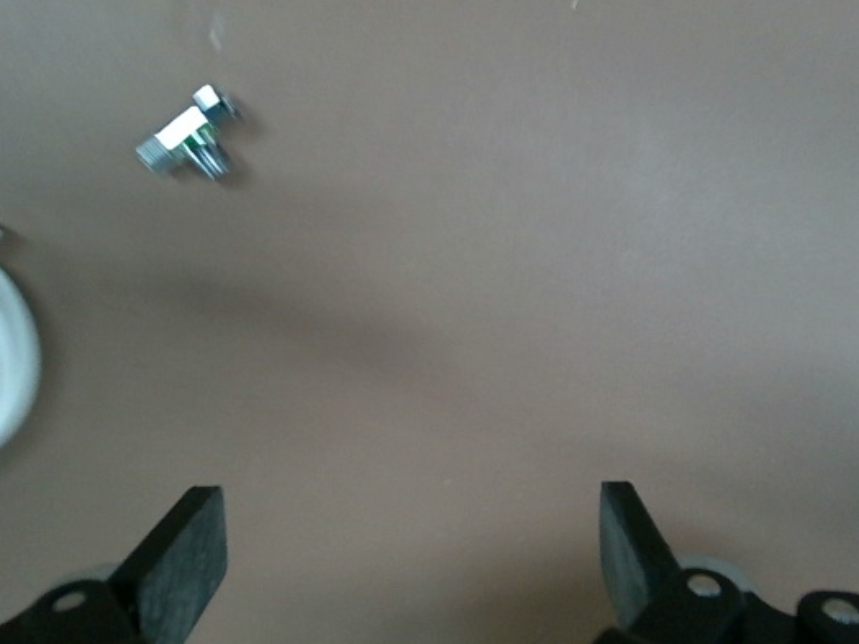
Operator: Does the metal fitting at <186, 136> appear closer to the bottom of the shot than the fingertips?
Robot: No.
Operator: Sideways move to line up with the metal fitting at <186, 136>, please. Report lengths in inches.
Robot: From here, 5.6 inches left.
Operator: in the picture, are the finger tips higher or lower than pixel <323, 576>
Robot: The finger tips are higher in the picture.
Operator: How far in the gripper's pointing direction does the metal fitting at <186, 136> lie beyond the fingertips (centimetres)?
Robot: 20.0 centimetres from the fingertips.
